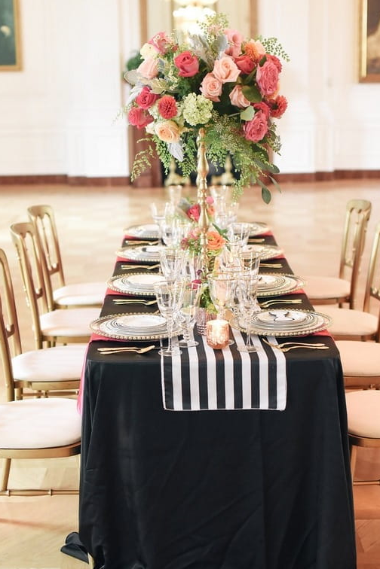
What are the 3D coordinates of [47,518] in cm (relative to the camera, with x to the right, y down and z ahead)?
(-53, 88, 325)

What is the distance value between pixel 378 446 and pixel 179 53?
150cm

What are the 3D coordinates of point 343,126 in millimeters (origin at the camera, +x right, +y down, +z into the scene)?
(2288, -2356, 12880)

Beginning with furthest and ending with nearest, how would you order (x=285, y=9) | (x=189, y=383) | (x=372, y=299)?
(x=285, y=9) > (x=372, y=299) > (x=189, y=383)

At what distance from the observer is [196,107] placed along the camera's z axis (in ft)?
9.68

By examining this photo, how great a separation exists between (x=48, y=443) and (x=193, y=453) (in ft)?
1.59

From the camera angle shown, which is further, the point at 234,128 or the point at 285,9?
the point at 285,9

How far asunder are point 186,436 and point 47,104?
10.9m

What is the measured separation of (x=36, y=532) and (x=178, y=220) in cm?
142

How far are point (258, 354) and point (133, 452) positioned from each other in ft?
1.58

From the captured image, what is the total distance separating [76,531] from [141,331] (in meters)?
0.82

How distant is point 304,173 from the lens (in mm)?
12700

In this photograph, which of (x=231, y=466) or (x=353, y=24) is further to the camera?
(x=353, y=24)

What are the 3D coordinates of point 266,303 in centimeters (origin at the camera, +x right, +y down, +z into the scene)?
(28, 7, 320)

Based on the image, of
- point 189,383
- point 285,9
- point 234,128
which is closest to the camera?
point 189,383

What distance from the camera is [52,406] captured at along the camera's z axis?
302cm

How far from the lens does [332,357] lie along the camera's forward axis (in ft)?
8.45

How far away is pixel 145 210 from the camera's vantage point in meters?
10.2

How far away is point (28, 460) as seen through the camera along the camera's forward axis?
146 inches

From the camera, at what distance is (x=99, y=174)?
12.6 m

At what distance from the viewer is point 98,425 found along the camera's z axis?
2.60 meters

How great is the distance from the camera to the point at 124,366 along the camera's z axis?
8.43ft
